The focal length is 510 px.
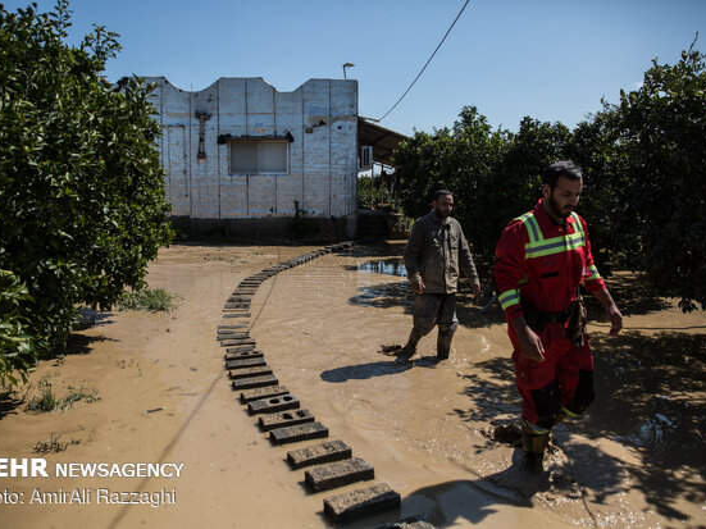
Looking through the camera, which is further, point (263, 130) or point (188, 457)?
point (263, 130)

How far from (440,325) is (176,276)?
8109 millimetres

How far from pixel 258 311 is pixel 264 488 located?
18.1 feet

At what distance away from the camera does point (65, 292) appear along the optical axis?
181 inches

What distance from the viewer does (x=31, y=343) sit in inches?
152

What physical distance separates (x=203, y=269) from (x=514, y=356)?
11.2 m

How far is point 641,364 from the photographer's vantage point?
645 cm

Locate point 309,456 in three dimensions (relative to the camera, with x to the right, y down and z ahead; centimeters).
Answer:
(-32, 140, 373)

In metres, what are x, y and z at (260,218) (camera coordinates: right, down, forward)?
(-3.84, -1.92, 21.18)

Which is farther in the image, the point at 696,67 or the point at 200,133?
the point at 200,133

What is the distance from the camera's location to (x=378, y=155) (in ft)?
97.0

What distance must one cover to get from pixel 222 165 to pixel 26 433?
18.0 meters

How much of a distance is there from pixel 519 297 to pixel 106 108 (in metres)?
5.15

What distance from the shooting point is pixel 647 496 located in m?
3.47

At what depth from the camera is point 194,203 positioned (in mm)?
21113

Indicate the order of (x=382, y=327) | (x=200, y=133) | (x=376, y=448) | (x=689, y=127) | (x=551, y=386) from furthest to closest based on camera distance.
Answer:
(x=200, y=133) → (x=382, y=327) → (x=689, y=127) → (x=376, y=448) → (x=551, y=386)

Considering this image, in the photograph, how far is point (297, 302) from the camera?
959 cm

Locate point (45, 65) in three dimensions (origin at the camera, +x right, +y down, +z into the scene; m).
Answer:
(-3.24, -2.09, 5.31)

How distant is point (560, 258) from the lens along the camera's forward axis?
348 cm

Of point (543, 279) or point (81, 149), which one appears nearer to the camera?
point (543, 279)

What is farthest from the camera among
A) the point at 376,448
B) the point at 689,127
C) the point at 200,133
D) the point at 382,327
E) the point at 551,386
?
the point at 200,133

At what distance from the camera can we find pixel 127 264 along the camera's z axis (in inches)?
263

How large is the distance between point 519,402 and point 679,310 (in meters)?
6.41
